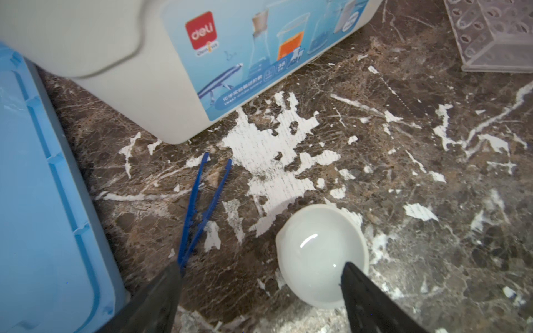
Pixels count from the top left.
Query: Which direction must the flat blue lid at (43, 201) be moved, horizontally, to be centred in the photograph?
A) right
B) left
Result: A
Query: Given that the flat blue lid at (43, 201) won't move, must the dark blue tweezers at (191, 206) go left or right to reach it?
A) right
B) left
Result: B
